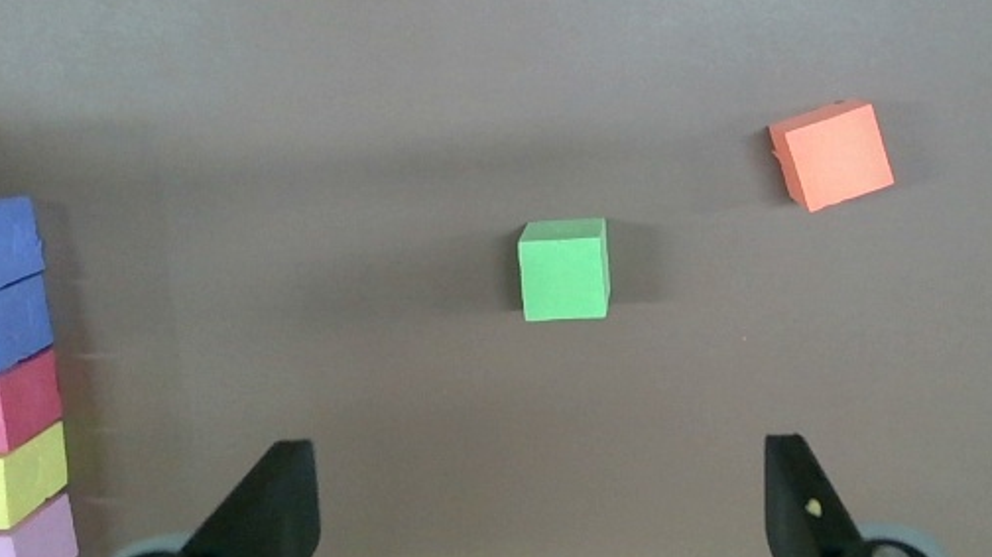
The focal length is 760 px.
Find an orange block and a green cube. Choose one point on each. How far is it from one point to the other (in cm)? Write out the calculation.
Orange block: at (831, 148), depth ≈ 51.6 cm
Green cube: at (563, 270), depth ≈ 54.1 cm
Offset across the image ≈ 20.1 cm
Depth offset = 54.1 - 51.6 = 2.5 cm
Total distance = √(offset across the image² + depth offset²) = √(20.1² + 2.5²) = 20.3 cm
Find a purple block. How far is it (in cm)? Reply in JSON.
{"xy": [0, 247], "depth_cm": 57.5}
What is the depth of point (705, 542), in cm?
63.3
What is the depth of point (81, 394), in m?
0.637
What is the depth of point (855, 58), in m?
0.564
